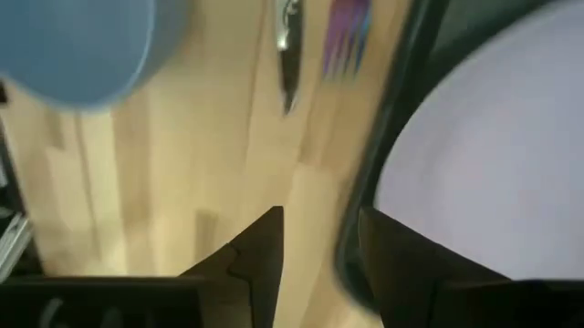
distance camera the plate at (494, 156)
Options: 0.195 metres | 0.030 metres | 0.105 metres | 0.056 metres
0.195 metres
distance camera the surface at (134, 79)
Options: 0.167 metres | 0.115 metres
0.167 metres
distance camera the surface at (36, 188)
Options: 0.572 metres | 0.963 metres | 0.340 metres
0.340 metres
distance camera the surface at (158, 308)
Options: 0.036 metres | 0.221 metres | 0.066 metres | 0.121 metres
0.036 metres
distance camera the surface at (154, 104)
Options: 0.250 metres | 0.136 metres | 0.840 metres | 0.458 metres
0.250 metres
